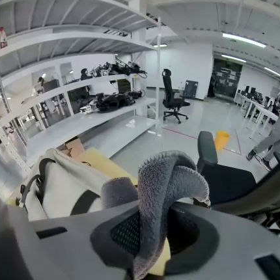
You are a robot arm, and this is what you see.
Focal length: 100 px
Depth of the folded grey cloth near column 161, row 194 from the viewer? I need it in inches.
2.7 in.
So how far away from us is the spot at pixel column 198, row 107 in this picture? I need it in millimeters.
3202 mm.
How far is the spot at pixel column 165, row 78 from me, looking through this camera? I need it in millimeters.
1767 mm.
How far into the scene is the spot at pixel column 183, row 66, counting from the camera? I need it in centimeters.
388.7 cm.
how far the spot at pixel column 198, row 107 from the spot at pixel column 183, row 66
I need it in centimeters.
241.3 cm.
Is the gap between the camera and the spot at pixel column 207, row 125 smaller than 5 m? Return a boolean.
True
